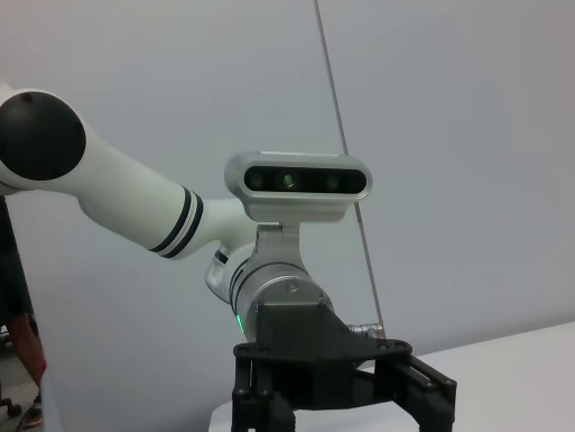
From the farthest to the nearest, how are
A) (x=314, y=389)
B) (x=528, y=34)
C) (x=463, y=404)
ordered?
1. (x=528, y=34)
2. (x=463, y=404)
3. (x=314, y=389)

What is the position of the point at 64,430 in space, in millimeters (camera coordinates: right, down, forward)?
(-273, 262, 843)

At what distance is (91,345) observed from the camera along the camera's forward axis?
32.84 inches

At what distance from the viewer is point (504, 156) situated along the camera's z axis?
846 millimetres

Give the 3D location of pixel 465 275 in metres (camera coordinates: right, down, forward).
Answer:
(0.226, 0.075, 0.860)

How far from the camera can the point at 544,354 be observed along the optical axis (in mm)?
777

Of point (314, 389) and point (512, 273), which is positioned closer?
point (314, 389)

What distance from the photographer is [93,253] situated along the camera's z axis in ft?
2.696

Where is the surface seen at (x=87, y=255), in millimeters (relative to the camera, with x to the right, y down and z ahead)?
(-240, 47, 822)

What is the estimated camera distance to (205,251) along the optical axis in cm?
83.1

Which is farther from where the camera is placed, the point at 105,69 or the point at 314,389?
the point at 105,69

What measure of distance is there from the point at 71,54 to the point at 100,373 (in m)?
0.383

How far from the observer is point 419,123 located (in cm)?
83.2

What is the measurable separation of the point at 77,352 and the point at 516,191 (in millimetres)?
576

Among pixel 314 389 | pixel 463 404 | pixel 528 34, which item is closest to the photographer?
pixel 314 389

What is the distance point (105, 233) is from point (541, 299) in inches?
21.73

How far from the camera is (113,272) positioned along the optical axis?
82.6 cm

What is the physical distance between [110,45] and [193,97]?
111 mm

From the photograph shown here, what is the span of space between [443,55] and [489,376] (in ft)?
1.244

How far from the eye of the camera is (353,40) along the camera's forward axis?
813 mm

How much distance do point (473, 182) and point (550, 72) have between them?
163 mm

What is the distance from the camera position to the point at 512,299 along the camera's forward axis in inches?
34.19
